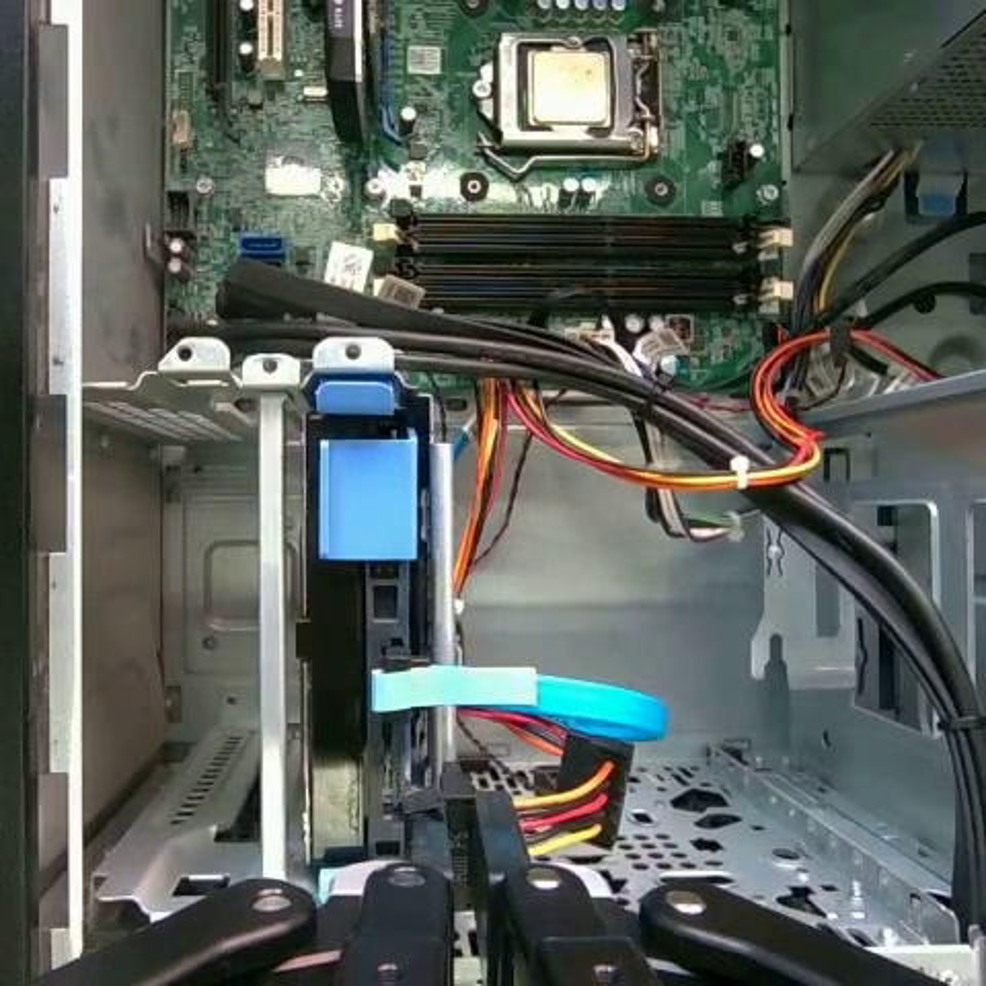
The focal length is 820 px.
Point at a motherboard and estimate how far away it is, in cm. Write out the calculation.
Location: (485, 159)
Edge pixels: (167, 195), (781, 195)
Span in pixels = 781 − 167 = 614 px
True span ≈ 24.1 cm
Distance = focal length × true span / span in pixels = 820 × 24.1 / 614 = 32.2 cm
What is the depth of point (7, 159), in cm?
15.7
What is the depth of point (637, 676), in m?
0.334
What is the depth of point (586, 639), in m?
0.334
